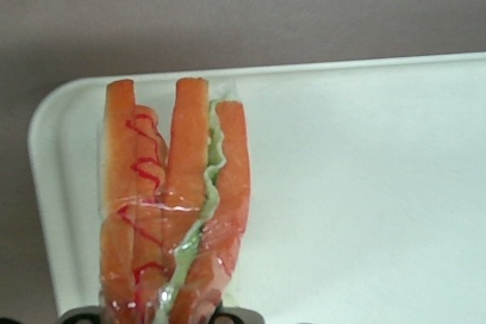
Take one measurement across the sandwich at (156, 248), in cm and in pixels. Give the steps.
True size ~ 3.7 cm
Opposite edges: (101, 248), (238, 248)
Apparent size = 238 - 101 = 137 px
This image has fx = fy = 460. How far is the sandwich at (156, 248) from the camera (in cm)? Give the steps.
Depth = focal length * true size / apparent size = 460 * 3.7 / 137 = 12.4 cm
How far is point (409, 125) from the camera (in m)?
0.257
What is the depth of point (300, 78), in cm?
24.7
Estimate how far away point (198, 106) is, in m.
0.155
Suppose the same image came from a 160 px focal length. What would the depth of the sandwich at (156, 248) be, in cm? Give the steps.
Depth = focal length * true size / apparent size = 160 * 3.7 / 137 = 4.3 cm
